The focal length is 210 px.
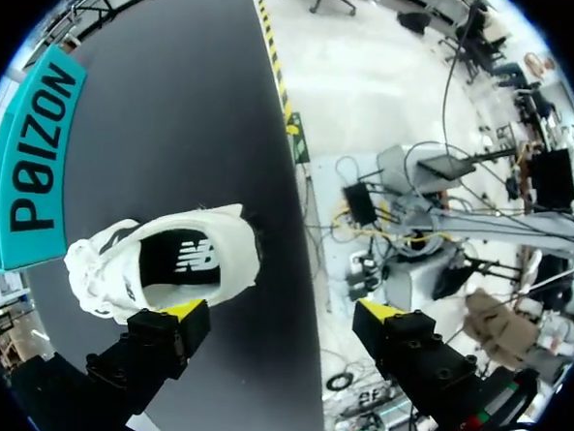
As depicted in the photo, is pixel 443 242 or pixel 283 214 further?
pixel 443 242

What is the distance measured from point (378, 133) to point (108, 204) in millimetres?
1288

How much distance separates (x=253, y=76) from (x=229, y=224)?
220 millimetres

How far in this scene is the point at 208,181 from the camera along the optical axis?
226 mm

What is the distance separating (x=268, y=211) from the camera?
0.234 m

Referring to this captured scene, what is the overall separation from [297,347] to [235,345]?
0.274 feet

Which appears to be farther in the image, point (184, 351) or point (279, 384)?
point (279, 384)

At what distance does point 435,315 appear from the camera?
3.705 feet

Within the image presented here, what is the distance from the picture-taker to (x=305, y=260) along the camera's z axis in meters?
0.240

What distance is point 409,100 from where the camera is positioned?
44.86 inches

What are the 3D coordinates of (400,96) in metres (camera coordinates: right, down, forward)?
(0.815, -0.871, 1.128)

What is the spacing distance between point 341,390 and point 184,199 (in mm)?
1585

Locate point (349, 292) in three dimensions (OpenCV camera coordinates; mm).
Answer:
(300, 364, 888)

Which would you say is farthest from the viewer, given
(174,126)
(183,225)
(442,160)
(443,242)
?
(443,242)

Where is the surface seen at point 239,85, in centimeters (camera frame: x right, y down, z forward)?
(-6.3, -17.7, 23.2)

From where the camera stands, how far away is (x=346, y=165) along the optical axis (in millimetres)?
932

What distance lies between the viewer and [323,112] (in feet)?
3.422

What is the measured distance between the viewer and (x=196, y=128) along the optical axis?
0.225 meters

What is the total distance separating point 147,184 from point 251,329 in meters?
0.229

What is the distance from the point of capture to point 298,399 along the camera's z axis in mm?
233

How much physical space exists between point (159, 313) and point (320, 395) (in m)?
0.329

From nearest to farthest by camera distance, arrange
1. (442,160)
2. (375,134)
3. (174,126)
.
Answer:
(174,126) → (442,160) → (375,134)

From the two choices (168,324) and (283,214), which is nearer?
(168,324)
